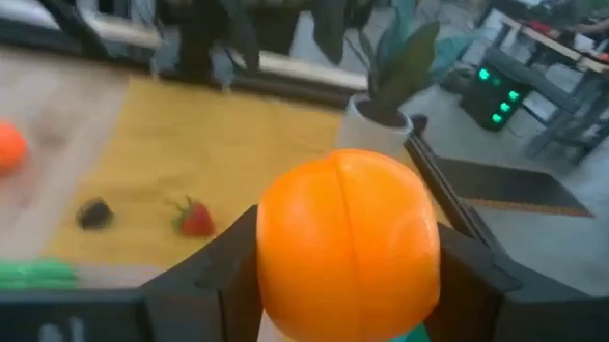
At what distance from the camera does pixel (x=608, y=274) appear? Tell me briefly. 196.7 cm or so.
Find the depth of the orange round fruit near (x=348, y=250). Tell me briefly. 7.5 cm or so.
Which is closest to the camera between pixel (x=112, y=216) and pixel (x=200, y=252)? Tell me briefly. Pixel (x=200, y=252) is closer to the camera.
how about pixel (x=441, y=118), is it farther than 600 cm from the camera no
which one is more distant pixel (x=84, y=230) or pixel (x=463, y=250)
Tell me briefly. That would be pixel (x=84, y=230).
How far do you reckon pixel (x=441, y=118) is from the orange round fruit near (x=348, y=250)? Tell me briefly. Roughly 332.3 cm in a straight line.
